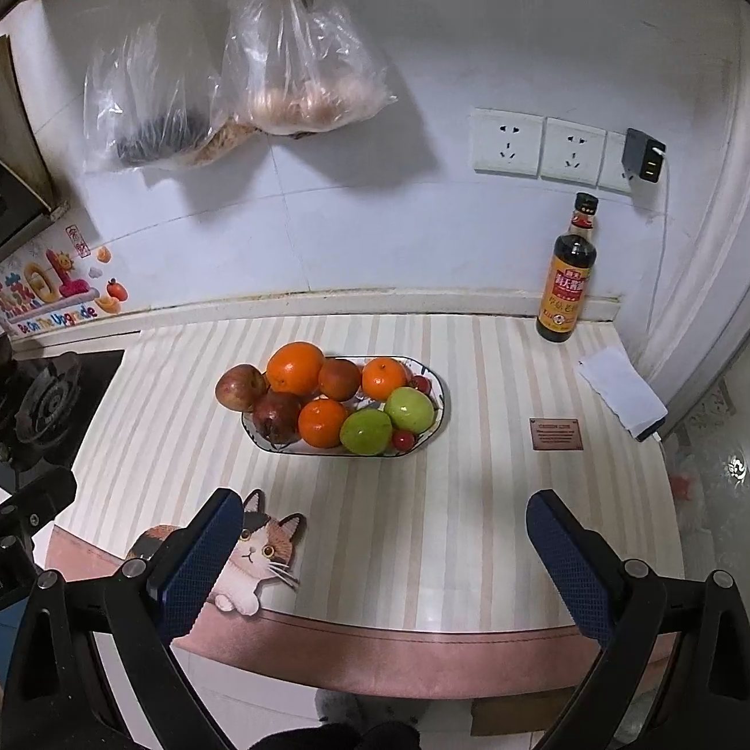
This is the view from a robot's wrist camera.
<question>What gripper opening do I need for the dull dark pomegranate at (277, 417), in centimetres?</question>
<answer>5.8 cm</answer>
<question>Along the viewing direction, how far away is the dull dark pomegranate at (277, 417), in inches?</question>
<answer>16.5 in</answer>
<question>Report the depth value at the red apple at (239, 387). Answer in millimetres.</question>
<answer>424 mm</answer>
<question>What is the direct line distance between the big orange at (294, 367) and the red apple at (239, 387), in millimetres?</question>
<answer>75 mm</answer>
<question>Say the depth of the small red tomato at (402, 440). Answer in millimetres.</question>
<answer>411 mm</answer>
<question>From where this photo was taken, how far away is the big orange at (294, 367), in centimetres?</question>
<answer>44.9 cm</answer>
